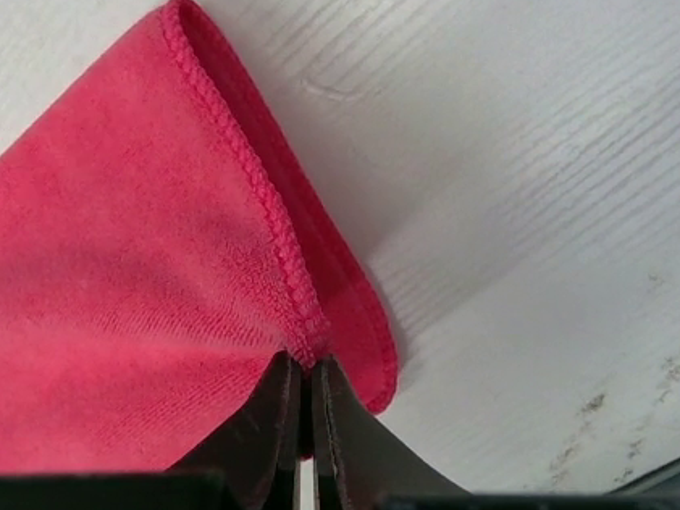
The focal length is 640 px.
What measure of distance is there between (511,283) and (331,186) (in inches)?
2.52

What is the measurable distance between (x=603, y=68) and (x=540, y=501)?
6.70 inches

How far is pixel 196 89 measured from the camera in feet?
0.592

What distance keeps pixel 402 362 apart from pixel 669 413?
3.39 inches

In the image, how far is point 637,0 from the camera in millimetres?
173

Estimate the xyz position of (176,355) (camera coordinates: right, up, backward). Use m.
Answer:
(-0.054, -0.033, -0.205)

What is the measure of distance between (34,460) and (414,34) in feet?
0.698

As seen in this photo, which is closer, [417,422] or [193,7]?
[193,7]

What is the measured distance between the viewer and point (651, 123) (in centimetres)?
18.0

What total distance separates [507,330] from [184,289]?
0.104 meters

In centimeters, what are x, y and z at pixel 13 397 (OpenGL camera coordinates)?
(-12.6, -5.5, -23.7)

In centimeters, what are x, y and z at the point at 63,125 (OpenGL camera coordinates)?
(-9.0, 4.2, -20.5)

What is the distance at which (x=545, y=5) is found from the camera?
0.177 m

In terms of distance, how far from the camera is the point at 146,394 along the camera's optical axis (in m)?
0.215

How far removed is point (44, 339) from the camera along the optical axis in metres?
0.223

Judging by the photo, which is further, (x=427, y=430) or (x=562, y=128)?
(x=427, y=430)

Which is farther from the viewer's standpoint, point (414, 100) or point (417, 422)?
point (417, 422)

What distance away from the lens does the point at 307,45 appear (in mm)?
193

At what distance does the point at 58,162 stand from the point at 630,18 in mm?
176

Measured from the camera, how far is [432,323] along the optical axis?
0.691 feet

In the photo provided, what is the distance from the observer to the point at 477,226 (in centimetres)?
19.8
